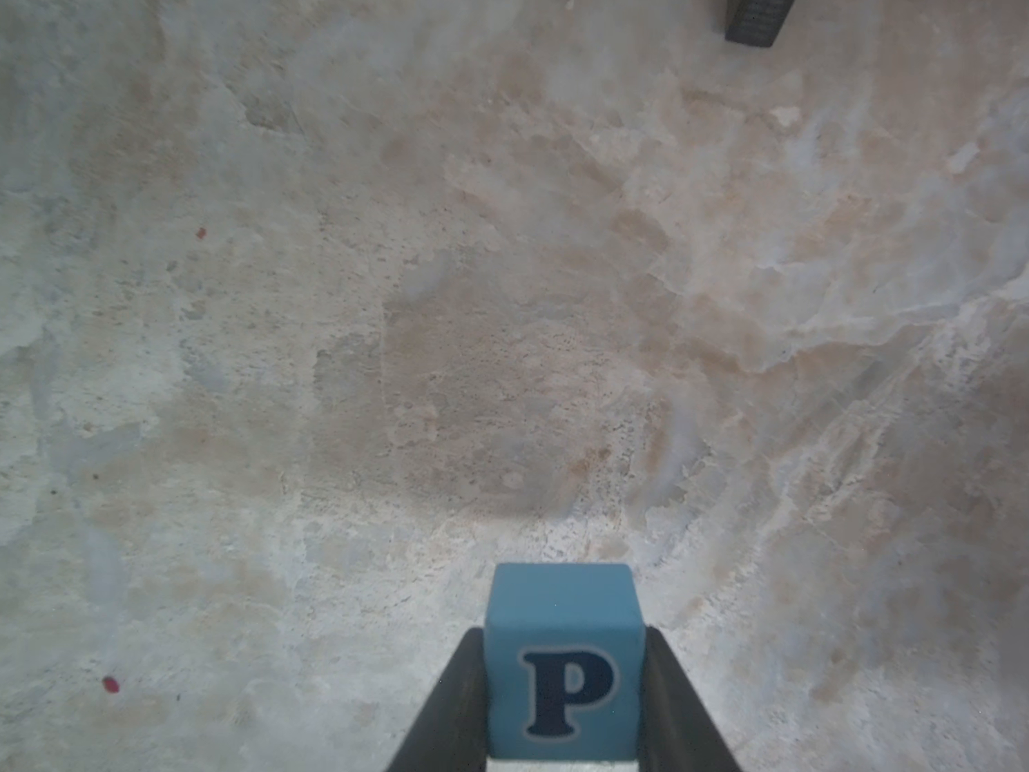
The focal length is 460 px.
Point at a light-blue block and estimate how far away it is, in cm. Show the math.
Location: (565, 632)
Edge pixels: (485, 662), (641, 662)
Apparent size = 641 - 485 = 156 px
True size ~ 2.8 cm
Distance = focal length * true size / apparent size = 460 * 2.8 / 156 = 8.3 cm
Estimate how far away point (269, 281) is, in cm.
11.9
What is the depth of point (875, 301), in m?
0.129
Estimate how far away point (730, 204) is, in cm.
12.4
